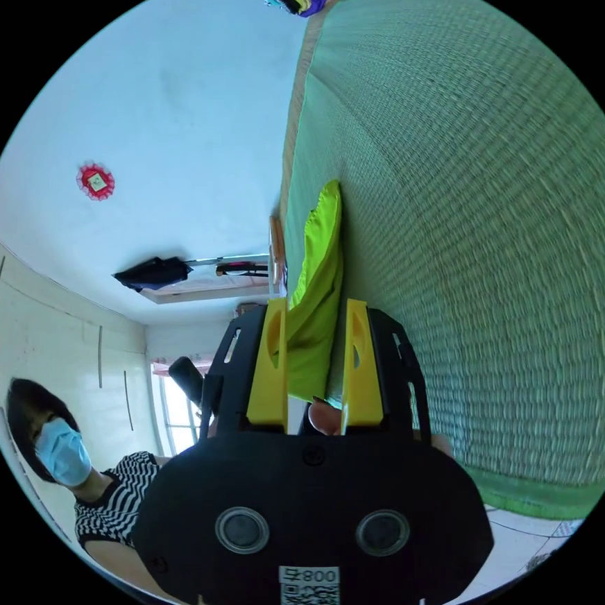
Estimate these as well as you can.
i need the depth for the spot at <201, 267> Depth: 2.46 metres.
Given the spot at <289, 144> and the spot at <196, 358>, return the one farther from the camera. The spot at <196, 358> is more distant.
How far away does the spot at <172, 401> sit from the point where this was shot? It's 4.48 metres away.
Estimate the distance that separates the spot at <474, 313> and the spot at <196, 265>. Approximately 2.79 metres.
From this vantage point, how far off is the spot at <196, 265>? Close to 2.38 metres.
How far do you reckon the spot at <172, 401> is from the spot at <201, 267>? ~4.49 metres
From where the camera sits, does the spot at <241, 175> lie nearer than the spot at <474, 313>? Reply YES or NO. NO
